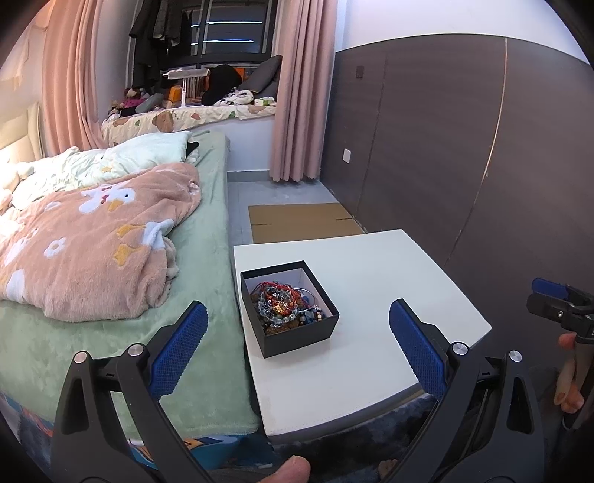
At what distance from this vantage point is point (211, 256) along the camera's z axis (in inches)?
17.29

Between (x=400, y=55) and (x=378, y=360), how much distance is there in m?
1.312

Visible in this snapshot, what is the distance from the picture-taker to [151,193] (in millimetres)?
483

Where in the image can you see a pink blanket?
(92, 245)

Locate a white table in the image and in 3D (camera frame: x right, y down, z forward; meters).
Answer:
(371, 297), at (0.134, 0.106, 0.388)

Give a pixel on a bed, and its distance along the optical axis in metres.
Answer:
(111,297), 0.258 metres

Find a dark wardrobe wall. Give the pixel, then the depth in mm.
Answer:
(463,148), 643 mm

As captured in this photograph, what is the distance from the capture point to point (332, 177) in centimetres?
177.8

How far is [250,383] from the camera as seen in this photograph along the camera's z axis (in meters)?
0.255

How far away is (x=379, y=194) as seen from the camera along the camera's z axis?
121.9 cm

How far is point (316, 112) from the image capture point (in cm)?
158.8

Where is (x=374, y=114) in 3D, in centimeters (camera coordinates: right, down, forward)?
(45.3, -72.6, 114.1)

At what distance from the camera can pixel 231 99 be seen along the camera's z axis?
1.600 m

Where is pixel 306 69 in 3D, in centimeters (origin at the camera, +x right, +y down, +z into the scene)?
(7.0, -122.5, 133.0)

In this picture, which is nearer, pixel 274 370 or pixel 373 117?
pixel 274 370

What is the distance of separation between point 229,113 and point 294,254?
154.1cm

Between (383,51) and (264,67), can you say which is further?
(264,67)

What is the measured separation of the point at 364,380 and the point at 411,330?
0.234 m

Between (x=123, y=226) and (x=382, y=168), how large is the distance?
3.964ft

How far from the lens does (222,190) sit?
734 mm

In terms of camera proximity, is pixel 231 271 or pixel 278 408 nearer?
pixel 278 408

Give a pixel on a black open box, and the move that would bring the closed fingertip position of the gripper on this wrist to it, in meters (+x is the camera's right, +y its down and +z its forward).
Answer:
(297,334), offset (0.000, 0.085, 0.137)
